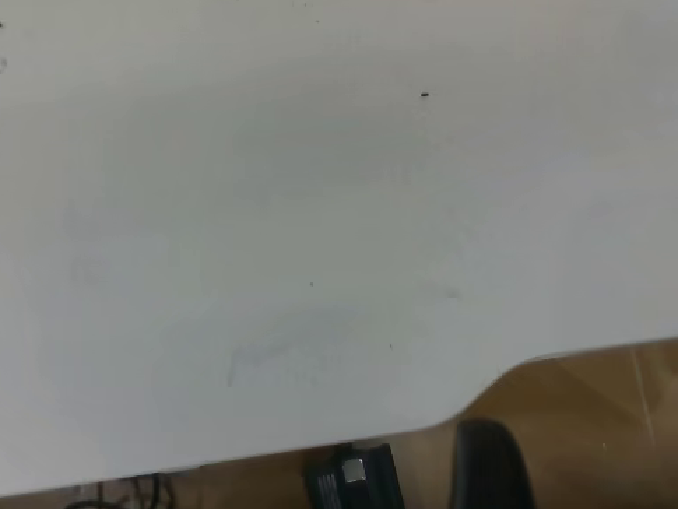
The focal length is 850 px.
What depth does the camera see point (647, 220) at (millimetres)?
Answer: 411 millimetres
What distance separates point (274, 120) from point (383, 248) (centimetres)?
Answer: 8.3 centimetres
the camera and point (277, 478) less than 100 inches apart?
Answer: Yes
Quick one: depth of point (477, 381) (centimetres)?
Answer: 39.6 centimetres
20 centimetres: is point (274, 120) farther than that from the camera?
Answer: Yes
